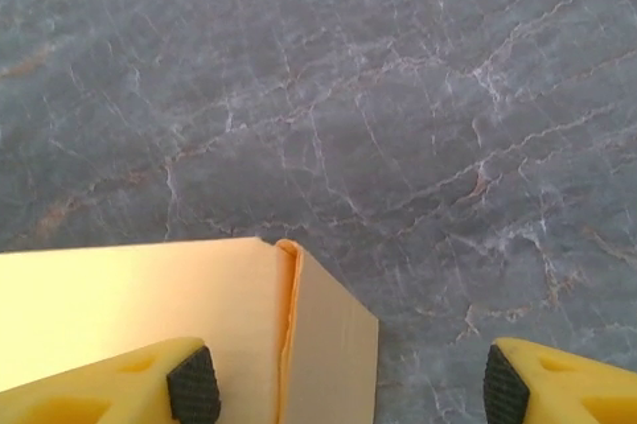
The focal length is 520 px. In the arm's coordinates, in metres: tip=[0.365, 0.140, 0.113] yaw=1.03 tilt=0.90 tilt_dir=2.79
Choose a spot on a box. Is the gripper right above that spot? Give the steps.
Box: at (87, 318)
Where the gripper would land: (411, 382)
Error right in the picture ≈ -0.058 m
Error up in the picture ≈ 0.009 m
Picture right, in the arm's axes = (cos(yaw), sin(yaw)) = (cos(1.03), sin(1.03)) = (0.515, 0.857)
Picture up, in the arm's axes = (-sin(yaw), cos(yaw)) = (-0.857, 0.515)
Move = error right * picture right + error up * picture up = -0.058 * (0.515, 0.857) + 0.009 * (-0.857, 0.515) = (-0.038, -0.045) m
New position = tip + move = (0.365, 0.140) + (-0.038, -0.045) = (0.327, 0.095) m
Length of the move = sqrt((-0.038)^2 + (-0.045)^2) = 0.059 m
Lined up (within 0.02 m)? 0.059 >= 0.02, so no
